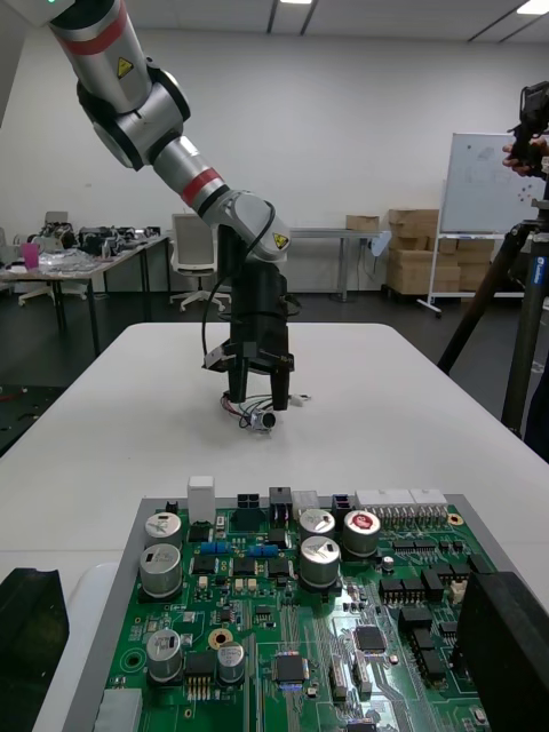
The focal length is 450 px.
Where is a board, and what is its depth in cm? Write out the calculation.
Location: (477, 184)
Edges: (491, 232), (494, 135)
Apparent span = √((494 - 491)² + (232 - 135)²) = 97 px
Real span ≈ 84.2 cm
Depth = focal length × real span / apparent span = 450 × 84.2 / 97 = 390.6 cm
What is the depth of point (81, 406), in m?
0.73
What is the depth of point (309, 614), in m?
0.19
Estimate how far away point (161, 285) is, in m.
5.11
